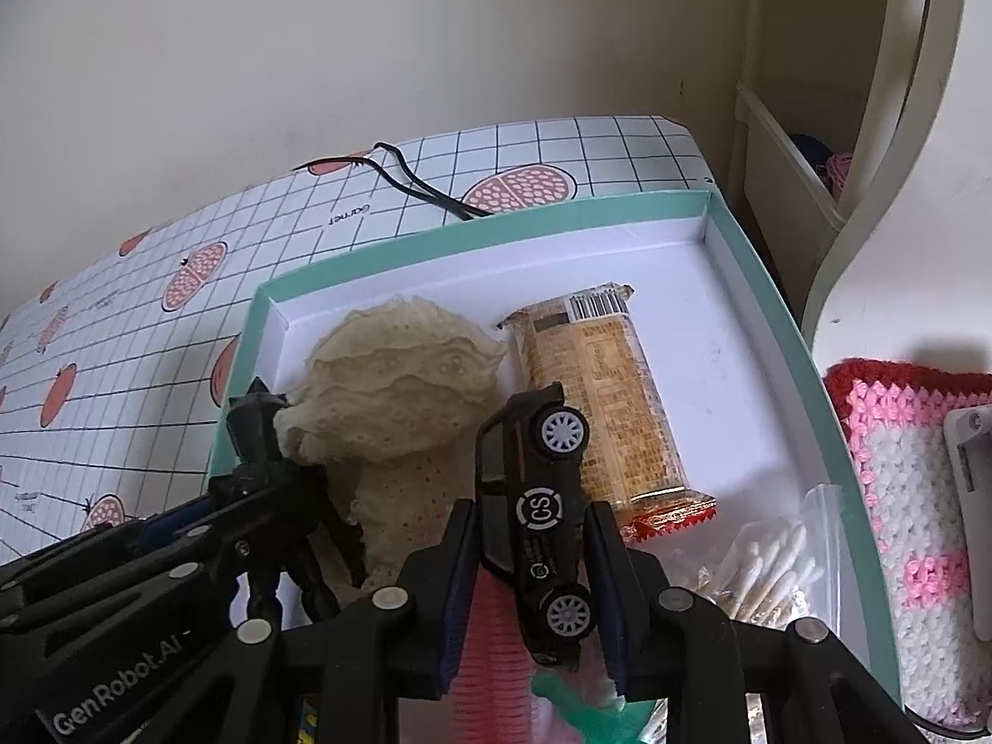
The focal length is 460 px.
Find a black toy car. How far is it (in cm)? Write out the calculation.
Position in the image: (533, 444)
Opposite edges: (482, 527), (582, 524)
Span in pixels = √((582 - 482)² + (527 - 524)²) = 100 px
Actual span ≈ 2.4 cm
Distance = focal length × actual span / span in pixels = 460 × 2.4 / 100 = 11.0 cm
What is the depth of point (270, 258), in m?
0.267
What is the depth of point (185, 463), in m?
0.194
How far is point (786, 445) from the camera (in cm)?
15.0
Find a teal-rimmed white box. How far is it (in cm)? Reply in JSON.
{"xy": [755, 427], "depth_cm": 15.9}
